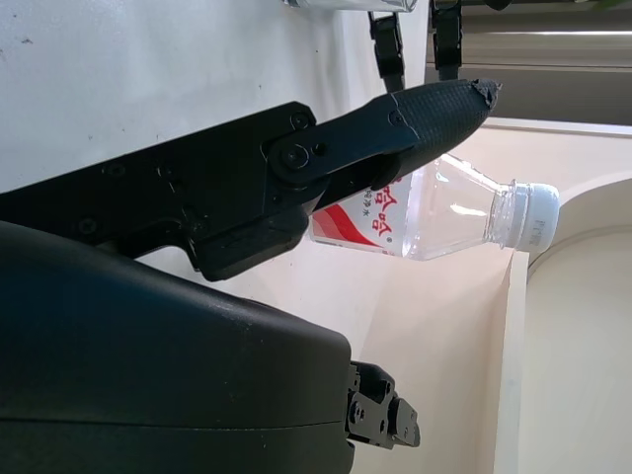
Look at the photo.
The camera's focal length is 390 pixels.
[request] Checking: how far is pixel (204,322) from my camera right now? Round it.
[reply] 6 centimeters
[request] farther from camera: pixel (79,60) or pixel (115,297)?
[reply] pixel (79,60)
[request] From the camera's point of view, is pixel (218,332) more than 4.9 centimeters away?
[reply] yes
[request] How far off is pixel (273,92) from whoever took this picture? Round it.
[reply] 26 centimeters
[request] In terms of distance from the camera, by what margin does pixel (307,55) exceed pixel (112,354)? Round it.
[reply] 25 centimeters
[request] how far pixel (273,92) from pixel (218,332)
Round it.
[reply] 23 centimeters
